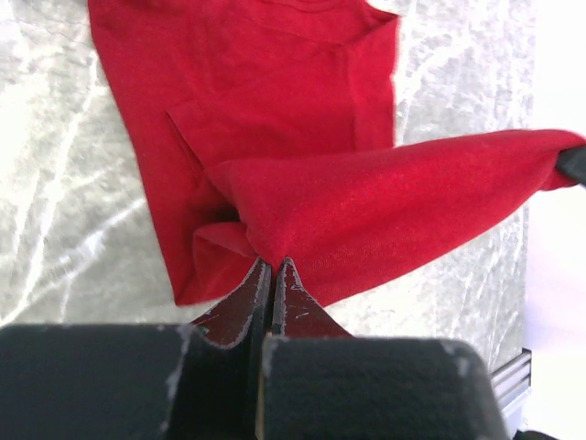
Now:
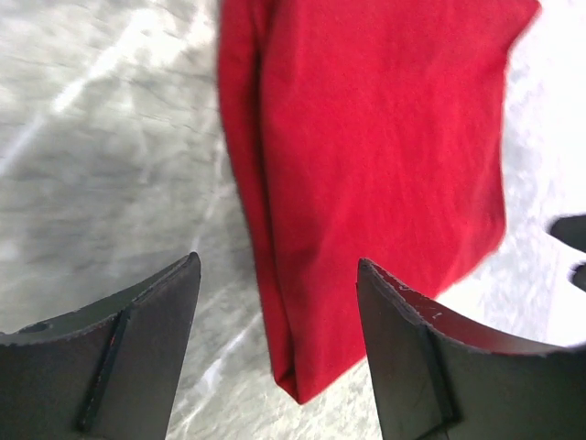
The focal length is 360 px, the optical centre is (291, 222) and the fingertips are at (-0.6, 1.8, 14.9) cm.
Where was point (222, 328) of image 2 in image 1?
[103, 204]
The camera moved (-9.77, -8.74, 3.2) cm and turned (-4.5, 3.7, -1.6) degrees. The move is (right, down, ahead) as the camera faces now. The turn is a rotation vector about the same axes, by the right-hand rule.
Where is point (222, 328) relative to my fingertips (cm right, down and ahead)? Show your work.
Same point in image 1: (103, 204)
Lens distortion: small
With the camera's turn undone = (103, 204) rotated by (4.5, -3.7, 1.6) degrees = (72, 168)
Disparity in y = 168 - 328 = -160 px
Pixels from centre = 168 - 222 = -54 px
Depth = (focal length * move down - pixels from centre * move ahead) / disparity = (360 * (-8.74) - (-54) * 3.2) / (-160) = (-3146.4 - (-172.8)) / (-160) = -2973.6 / (-160) = 18.6 cm
Right of the camera = (x - centre x) * depth / focal length = (222 - 291) * 18.6 / 360 = -3.6 cm
Down from the camera = (y - centre y) * depth / focal length = (328 - 222) * 18.6 / 360 = 5.5 cm
From the fingertips = (right, down, depth) - fingertips = (-3.6, 5.5, 18.6) - (-0.6, 1.8, 14.9) = (-3.0, 3.7, 3.7) cm
If I closed now, would that point be between the fingertips? no
